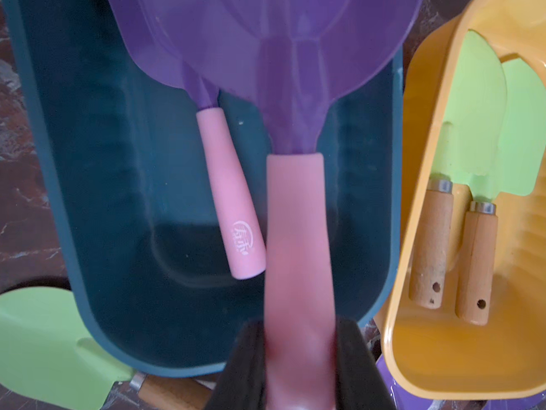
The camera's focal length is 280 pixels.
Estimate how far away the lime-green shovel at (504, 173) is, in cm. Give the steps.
Physical span ≈ 19.0 cm
Edges: (463, 319), (534, 71)
Span in pixels = √((534 - 463)² + (319 - 71)²) = 258 px
Depth = focal length · physical span / span in pixels = 280 · 19.0 / 258 = 20.6 cm
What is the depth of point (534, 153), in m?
0.23
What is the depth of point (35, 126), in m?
0.12
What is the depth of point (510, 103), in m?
0.22
